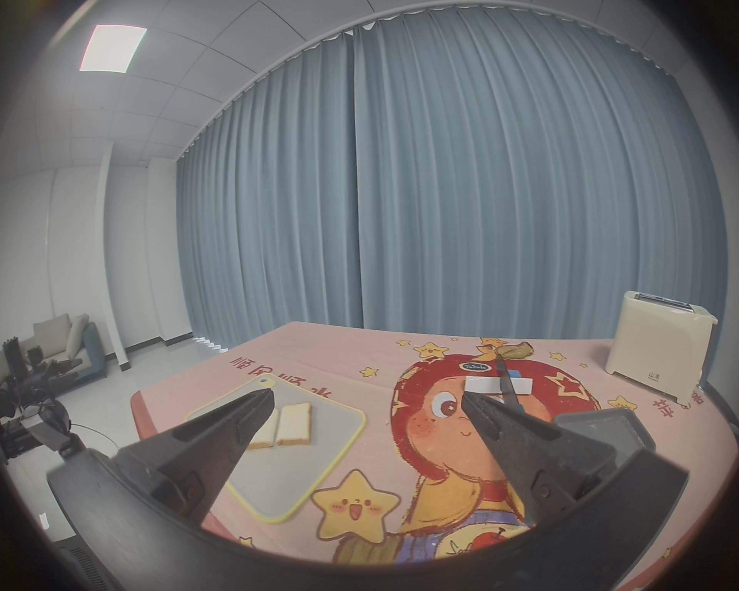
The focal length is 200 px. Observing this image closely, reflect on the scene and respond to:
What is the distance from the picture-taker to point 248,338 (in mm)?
1796

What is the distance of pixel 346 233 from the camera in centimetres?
109.7

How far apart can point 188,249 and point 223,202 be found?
1155 mm

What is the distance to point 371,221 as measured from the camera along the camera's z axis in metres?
1.04

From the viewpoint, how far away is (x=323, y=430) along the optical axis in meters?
0.24

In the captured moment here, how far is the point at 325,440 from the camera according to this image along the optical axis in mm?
225

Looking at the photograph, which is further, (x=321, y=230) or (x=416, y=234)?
(x=321, y=230)

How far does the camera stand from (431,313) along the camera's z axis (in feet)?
3.42

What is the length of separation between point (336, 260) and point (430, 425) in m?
1.05

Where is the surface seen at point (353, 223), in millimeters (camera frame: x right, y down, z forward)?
(-92, -412, 1095)

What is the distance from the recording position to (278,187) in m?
1.25

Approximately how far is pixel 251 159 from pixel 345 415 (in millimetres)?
1975

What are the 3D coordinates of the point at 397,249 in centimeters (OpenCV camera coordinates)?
(14.8, -24.2, 102.1)

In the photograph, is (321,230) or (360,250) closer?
(360,250)

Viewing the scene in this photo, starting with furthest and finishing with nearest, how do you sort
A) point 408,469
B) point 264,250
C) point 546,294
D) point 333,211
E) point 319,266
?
1. point 264,250
2. point 319,266
3. point 333,211
4. point 546,294
5. point 408,469

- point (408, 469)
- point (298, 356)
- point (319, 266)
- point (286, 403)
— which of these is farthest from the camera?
point (319, 266)

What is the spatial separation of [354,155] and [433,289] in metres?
0.89

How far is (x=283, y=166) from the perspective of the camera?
4.022 feet

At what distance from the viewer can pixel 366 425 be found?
0.26 m

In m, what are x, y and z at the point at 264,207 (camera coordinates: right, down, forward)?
(-0.817, -0.685, 1.370)

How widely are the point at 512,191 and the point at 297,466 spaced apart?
3.802ft

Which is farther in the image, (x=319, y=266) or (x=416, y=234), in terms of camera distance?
(x=319, y=266)

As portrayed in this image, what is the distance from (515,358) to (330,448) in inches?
16.36
